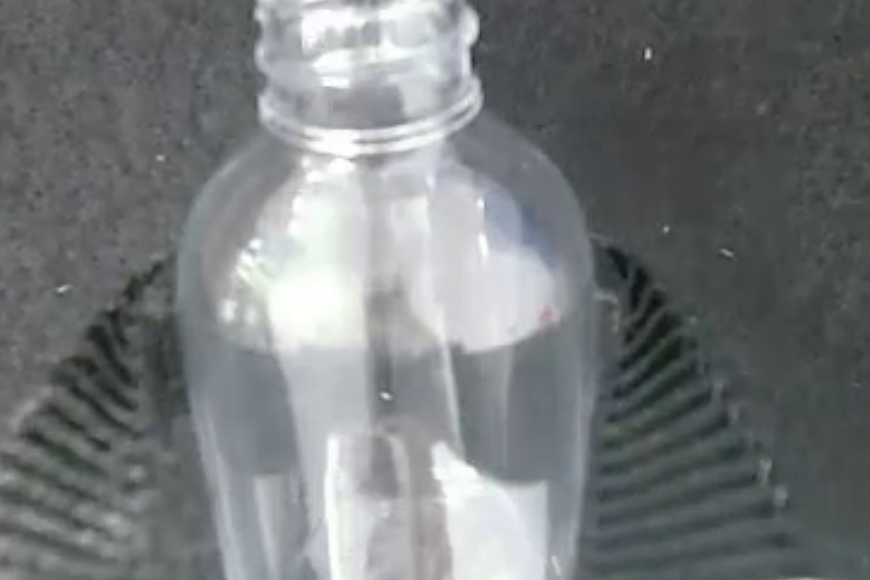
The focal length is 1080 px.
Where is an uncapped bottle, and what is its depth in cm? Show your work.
Position in the image: (387, 396)
Opposite edges: (180, 335), (600, 335)
Size in pixels = 600 - 180 = 420 px
Real size ≈ 4.3 cm
Distance = focal length · real size / size in pixels = 1080 · 4.3 / 420 = 11.1 cm
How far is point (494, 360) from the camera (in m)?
0.11
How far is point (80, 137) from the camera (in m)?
0.15
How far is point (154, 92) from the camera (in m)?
0.15
